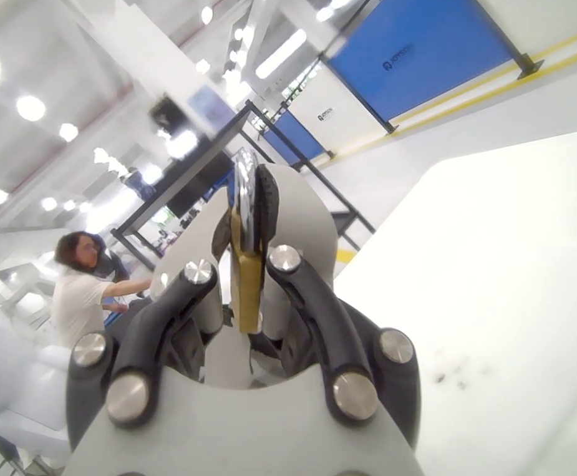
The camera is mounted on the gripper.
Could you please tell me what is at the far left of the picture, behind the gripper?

It is a person with dark hair wearing a light-coloured top.

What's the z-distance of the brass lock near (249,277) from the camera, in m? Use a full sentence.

The distance from the camera to the brass lock near (249,277) is 0.11 m.

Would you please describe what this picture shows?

A robotic gripper holds a shiny silver and gold-coloured object beside a white surface, with a dark-haired person, a black frame and blue and white barrier panels in a bright indoor space.

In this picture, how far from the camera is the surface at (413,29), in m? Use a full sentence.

Looking through the camera, the surface at (413,29) is about 2.19 m away.

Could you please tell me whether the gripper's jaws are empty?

No, the jaws are holding a metallic object with a gold-coloured part.

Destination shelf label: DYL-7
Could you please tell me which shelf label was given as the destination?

Shelf label DYL-7.

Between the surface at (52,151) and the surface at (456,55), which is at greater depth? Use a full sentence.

Between the surface at (456,55) and the surface at (52,151), the one that lies farther from the camera is the surface at (52,151).

